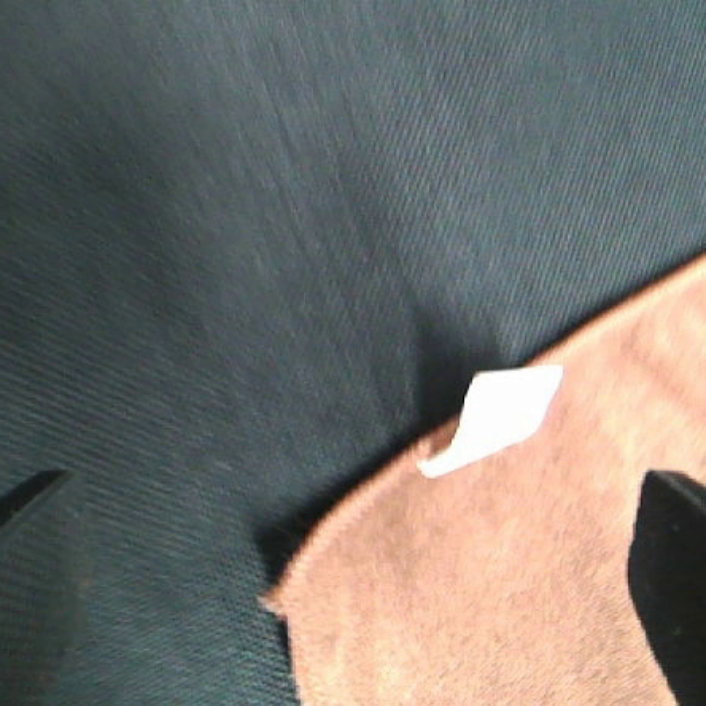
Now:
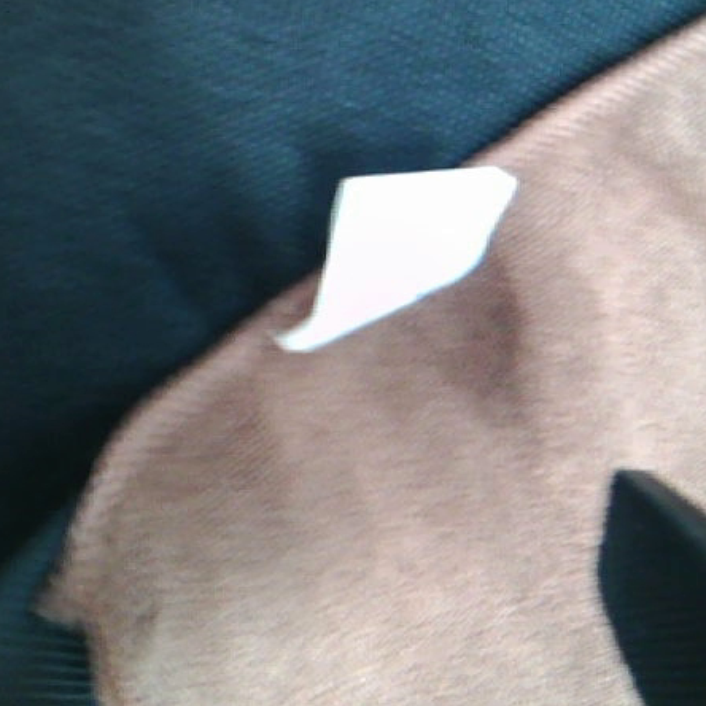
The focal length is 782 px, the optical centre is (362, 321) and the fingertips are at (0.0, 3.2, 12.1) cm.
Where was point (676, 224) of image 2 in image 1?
[667, 404]
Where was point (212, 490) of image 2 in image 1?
[374, 561]
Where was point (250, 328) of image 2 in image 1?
[405, 456]
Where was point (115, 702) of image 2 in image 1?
[306, 687]
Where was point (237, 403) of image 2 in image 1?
[392, 506]
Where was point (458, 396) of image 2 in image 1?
[532, 516]
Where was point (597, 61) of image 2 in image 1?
[607, 300]
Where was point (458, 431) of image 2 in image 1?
[532, 540]
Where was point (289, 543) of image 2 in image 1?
[418, 603]
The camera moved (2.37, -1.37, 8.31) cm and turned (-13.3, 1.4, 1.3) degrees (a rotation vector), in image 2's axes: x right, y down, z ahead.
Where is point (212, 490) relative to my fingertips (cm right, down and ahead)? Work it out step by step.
Match in image 1: (374, 561)
Lens distortion: small
With the camera's turn undone = (374, 561) rotated by (13.3, -1.4, -1.3) degrees = (358, 372)
Disparity in x = 358 - 212 = 146 px
Pixels from centre = 358 - 362 = -4 px
Depth = (focal length * move right - pixels from centre * move ahead) / disparity = (782 * 2.37 - (-4) * 8.31) / 146 = (1853.34 - (-33.24)) / 146 = 1886.58 / 146 = 12.9 cm
Right of the camera = (x - centre x) * depth / focal length = (212 - 362) * 12.9 / 782 = -2.5 cm
Down from the camera = (y - centre y) * depth / focal length = (490 - 321) * 12.9 / 782 = 2.8 cm
From the fingertips = (right, down, depth) - fingertips = (-2.5, 2.8, 12.9) - (0.0, 3.2, 12.1) = (-2.5, -0.4, 0.8) cm
Would the fingertips close on that exact spot? maybe
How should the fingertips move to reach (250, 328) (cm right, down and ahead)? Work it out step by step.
Match in image 1: (405, 456)
Lens distortion: small
With the camera's turn undone = (405, 456) rotated by (13.3, -1.4, -1.3) degrees = (386, 272)
Disparity in x = 386 - 250 = 136 px
Pixels from centre = 386 - 362 = 24 px
Depth = (focal length * move right - pixels from centre * move ahead) / disparity = (782 * 2.37 - 24 * 8.31) / 136 = (1853.34 - 199.44) / 136 = 1653.9 / 136 = 12.2 cm
Right of the camera = (x - centre x) * depth / focal length = (250 - 362) * 12.2 / 782 = -1.7 cm
Down from the camera = (y - centre y) * depth / focal length = (328 - 321) * 12.2 / 782 = 0.1 cm
From the fingertips = (right, down, depth) - fingertips = (-1.7, 0.1, 12.2) - (0.0, 3.2, 12.1) = (-1.7, -3.1, 0.1) cm
Would the fingertips close on that exact spot? no
